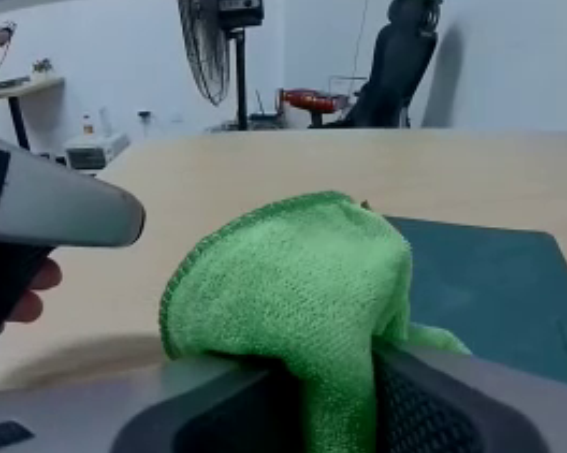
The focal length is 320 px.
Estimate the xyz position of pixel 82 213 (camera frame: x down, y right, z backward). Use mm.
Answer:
(-3, -75, -115)

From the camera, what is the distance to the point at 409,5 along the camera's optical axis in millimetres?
1041

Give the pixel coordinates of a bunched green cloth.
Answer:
[293,305]

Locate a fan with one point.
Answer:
[205,28]

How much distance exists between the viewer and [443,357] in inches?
3.01

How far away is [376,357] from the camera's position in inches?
3.31

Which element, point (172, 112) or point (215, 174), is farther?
point (172, 112)

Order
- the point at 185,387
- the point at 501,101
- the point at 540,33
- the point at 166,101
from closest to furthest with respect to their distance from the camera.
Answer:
the point at 185,387 → the point at 540,33 → the point at 501,101 → the point at 166,101

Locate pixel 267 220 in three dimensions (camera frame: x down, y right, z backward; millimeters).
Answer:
(-2, -5, -99)

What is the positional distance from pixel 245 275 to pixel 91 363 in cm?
14.1

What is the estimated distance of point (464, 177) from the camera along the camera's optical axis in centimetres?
35.8

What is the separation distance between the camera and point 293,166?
407mm

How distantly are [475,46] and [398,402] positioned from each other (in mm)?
1474

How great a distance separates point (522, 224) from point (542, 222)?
25mm

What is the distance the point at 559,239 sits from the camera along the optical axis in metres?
0.227

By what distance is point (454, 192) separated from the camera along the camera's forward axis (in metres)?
0.323

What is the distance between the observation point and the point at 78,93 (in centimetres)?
223.8

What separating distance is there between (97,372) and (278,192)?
0.750ft

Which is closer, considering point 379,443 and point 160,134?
point 379,443
